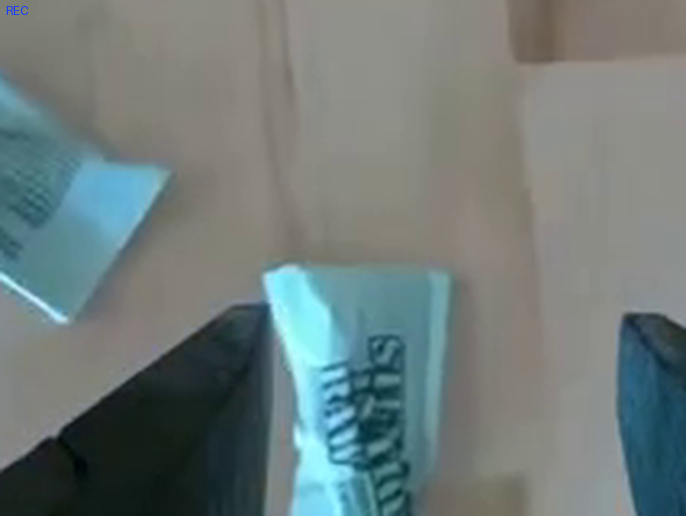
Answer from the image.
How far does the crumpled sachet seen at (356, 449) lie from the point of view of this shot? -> Depth: 16.5cm.
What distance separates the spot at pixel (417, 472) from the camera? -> Roughly 17.1cm from the viewpoint.
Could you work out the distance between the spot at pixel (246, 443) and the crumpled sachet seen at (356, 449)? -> Roughly 7.8cm in a straight line.
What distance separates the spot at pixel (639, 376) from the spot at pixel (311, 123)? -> I'd say 8.8cm.
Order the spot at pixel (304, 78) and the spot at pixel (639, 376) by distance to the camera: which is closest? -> The spot at pixel (639, 376) is nearer the lens.
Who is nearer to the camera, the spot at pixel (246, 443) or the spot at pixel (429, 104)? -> Should be the spot at pixel (246, 443).
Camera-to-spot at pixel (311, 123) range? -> Its depth is about 17.5cm.
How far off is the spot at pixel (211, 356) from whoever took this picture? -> Close to 9.2cm.
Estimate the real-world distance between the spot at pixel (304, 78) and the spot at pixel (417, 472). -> roughly 6.7cm
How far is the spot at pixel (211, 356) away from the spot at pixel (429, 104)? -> Looks like 9.7cm.
